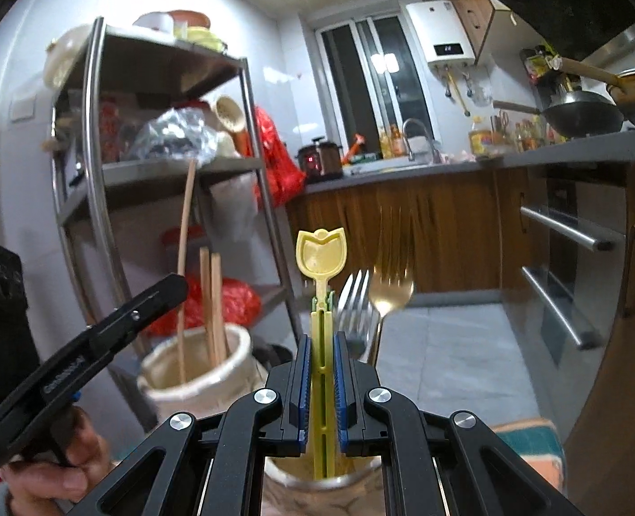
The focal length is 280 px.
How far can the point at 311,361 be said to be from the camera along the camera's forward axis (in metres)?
0.109

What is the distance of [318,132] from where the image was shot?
186.1 centimetres

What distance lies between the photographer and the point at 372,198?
1.437 meters

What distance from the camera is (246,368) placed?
0.143m

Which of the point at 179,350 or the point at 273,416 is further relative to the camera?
the point at 179,350

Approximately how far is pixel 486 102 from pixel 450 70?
1.086 feet

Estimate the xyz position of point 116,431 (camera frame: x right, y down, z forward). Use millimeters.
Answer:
(-650, 534, 568)

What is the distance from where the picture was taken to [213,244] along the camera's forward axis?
3.552ft

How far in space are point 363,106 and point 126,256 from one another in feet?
6.375

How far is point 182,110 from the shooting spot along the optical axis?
1.778 ft

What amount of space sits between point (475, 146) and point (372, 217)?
865 mm

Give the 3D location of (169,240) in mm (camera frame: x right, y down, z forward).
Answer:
(-493, -65, 824)

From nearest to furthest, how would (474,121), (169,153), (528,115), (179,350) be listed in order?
1. (179,350)
2. (169,153)
3. (528,115)
4. (474,121)

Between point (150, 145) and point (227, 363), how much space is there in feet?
1.842

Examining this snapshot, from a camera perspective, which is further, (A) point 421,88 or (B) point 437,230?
(A) point 421,88

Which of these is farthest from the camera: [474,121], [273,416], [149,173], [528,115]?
[474,121]

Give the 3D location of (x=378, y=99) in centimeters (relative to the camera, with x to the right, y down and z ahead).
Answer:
(46.6, -125.2, 186.6)

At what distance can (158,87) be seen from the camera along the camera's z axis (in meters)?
0.705

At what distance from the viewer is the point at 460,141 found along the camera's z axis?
5.202 feet

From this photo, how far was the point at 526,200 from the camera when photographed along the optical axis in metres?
0.743

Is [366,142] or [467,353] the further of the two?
[366,142]

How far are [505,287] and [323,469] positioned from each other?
143.0 cm

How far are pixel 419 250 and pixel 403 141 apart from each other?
909mm
